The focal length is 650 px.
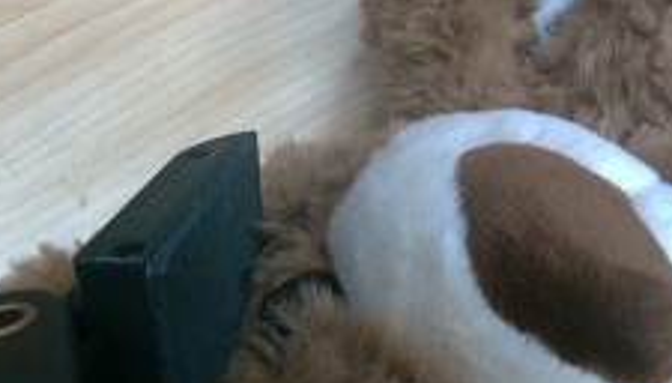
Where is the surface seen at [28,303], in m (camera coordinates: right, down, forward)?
(-0.032, 0.012, 0.074)

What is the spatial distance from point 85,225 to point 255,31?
8.3cm

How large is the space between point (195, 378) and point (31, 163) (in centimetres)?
13.1

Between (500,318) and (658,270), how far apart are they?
0.022 m

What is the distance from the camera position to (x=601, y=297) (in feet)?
0.258

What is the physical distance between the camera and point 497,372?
82 millimetres

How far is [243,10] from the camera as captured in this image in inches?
8.84

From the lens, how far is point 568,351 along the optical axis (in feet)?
0.262

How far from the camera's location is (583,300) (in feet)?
0.262

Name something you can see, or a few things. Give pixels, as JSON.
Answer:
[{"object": "white muzzle", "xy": [562, 249]}]

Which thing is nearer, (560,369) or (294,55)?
(560,369)

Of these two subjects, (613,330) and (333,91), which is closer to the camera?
(613,330)

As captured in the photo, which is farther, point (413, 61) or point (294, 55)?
point (294, 55)

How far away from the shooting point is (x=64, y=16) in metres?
0.215

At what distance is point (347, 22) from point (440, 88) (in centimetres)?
7.2

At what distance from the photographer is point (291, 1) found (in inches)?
9.01

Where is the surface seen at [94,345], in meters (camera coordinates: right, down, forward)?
(-0.026, 0.017, 0.075)

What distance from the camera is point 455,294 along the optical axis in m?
0.087
